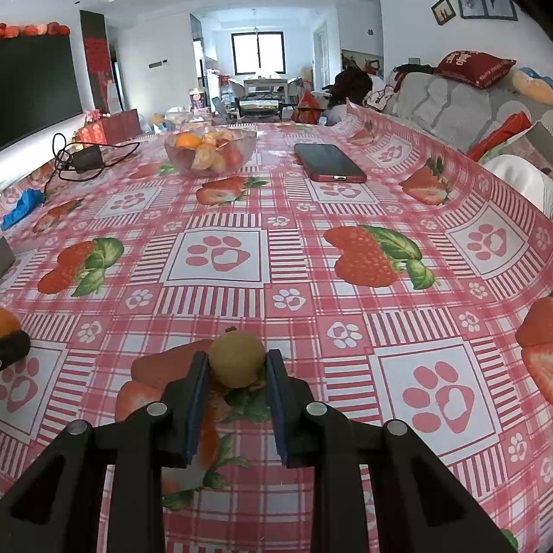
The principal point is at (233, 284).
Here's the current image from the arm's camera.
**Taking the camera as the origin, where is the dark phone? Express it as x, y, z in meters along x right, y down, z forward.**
(0.121, -0.171, 0.319)

